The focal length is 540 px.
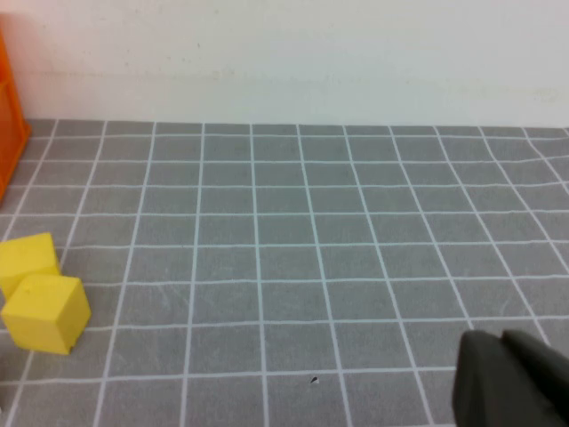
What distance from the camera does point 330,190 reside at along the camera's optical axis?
19.88 inches

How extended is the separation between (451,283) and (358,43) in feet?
0.843

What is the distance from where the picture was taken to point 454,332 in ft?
1.264

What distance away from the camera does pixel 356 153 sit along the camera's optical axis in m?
0.555

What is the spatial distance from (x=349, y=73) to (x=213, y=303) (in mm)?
294

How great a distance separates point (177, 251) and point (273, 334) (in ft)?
0.365

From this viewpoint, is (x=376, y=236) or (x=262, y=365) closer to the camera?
(x=262, y=365)

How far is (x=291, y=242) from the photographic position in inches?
17.63

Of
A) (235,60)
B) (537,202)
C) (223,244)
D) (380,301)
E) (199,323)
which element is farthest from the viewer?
(235,60)

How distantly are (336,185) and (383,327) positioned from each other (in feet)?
0.558

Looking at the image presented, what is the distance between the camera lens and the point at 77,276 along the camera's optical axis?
0.404 meters

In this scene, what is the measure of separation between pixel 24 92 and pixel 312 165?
0.302 metres

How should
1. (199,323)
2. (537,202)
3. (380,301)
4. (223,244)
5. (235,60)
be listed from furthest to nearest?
(235,60)
(537,202)
(223,244)
(380,301)
(199,323)

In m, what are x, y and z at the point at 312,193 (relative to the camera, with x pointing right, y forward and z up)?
(0.027, 0.500, 0.030)

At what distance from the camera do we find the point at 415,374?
357 mm

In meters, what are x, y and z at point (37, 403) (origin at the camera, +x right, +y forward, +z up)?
(-0.146, 0.324, -0.106)

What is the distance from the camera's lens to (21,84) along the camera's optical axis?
0.547 metres

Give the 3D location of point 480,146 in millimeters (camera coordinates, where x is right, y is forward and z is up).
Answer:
(209, 575, 84)

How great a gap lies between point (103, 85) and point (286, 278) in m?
0.295

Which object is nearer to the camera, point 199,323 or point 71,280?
point 71,280

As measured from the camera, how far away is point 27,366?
34.3 centimetres

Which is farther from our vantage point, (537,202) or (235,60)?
(235,60)

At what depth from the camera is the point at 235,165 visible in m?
0.527
